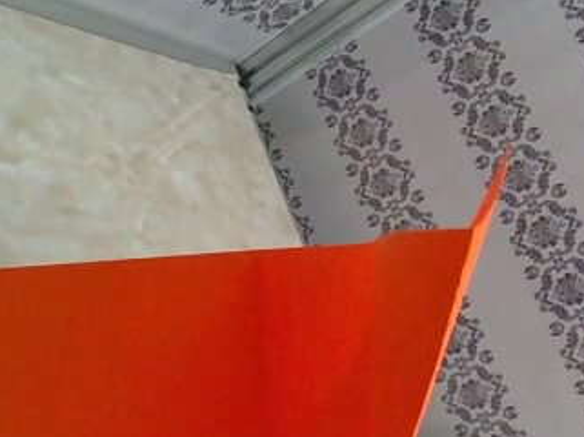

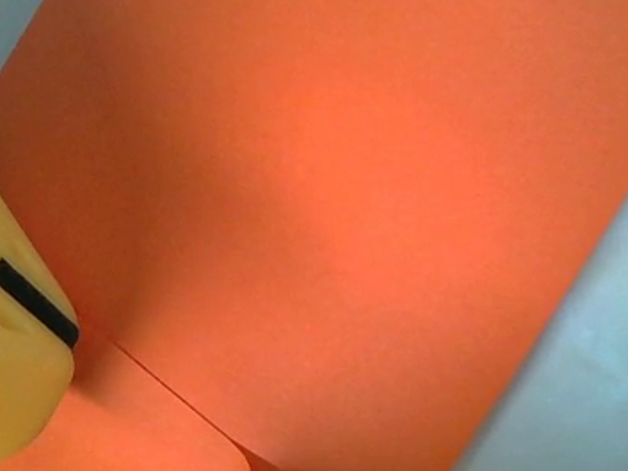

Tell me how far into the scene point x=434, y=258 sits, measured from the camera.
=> Approx. 0.097 m
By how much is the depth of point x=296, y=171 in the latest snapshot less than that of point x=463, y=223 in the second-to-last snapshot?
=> 0.610 m
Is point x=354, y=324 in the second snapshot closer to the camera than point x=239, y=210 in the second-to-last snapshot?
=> Yes
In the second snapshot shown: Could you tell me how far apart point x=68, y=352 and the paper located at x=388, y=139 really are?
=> Approx. 0.053 m
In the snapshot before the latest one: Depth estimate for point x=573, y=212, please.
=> Approx. 0.654 m
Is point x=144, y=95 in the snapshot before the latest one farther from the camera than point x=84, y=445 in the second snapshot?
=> Yes
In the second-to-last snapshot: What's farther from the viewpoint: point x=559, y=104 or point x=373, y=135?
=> Point x=373, y=135
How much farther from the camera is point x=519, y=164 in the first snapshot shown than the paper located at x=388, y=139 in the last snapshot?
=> 0.583 m
